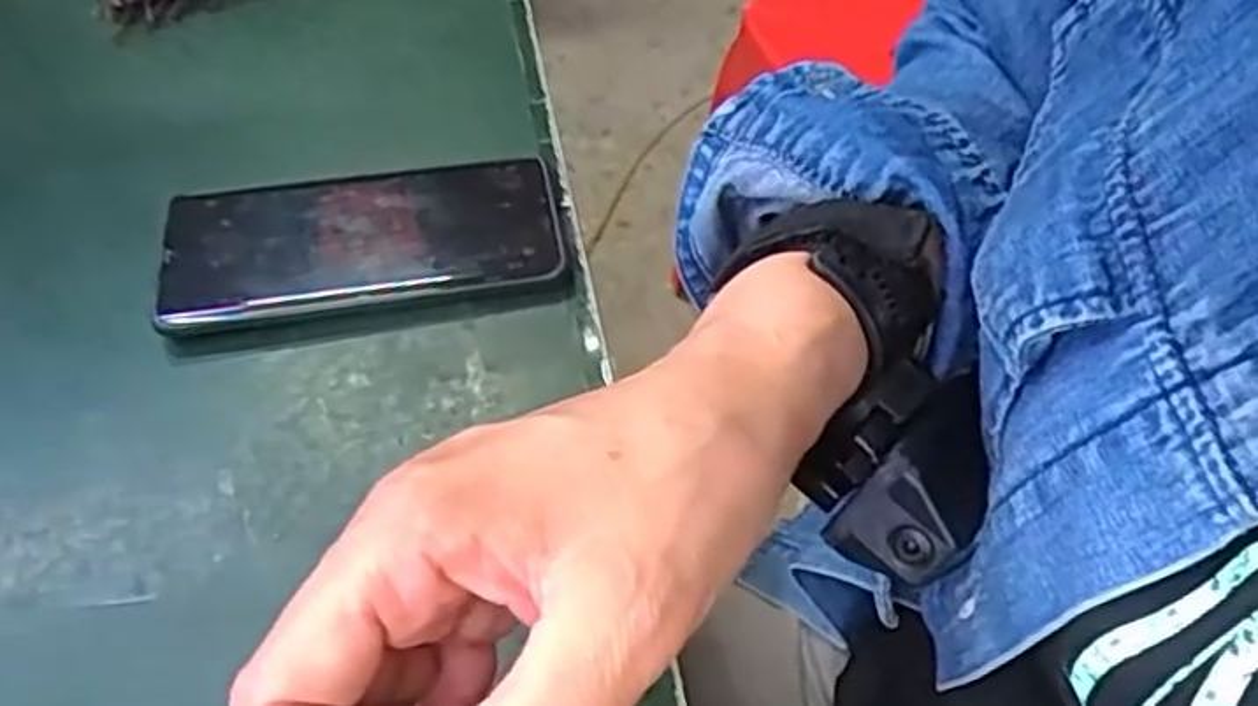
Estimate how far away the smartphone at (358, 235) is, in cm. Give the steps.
Edges: (160, 270), (561, 224)
Real size across the line of sight ≈ 16.9 cm
Size in pixels = √((561 − 160)² + (270 − 224)²) = 404 px
Focal length ≈ 1020 px
Distance = focal length × real size / size in pixels = 1020 × 16.9 / 404 = 42.7 cm
